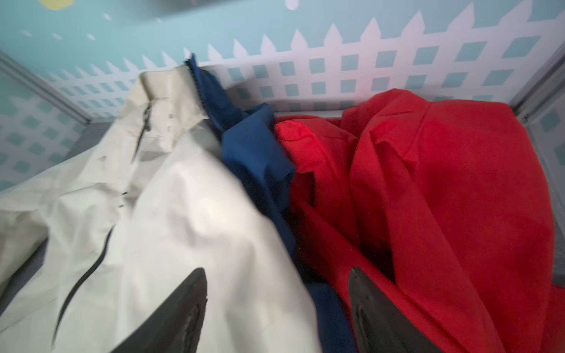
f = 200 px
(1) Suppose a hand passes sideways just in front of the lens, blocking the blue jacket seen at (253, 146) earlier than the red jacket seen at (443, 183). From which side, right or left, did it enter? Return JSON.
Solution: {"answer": "left"}
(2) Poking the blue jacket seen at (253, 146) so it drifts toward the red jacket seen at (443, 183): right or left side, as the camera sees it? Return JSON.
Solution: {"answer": "left"}
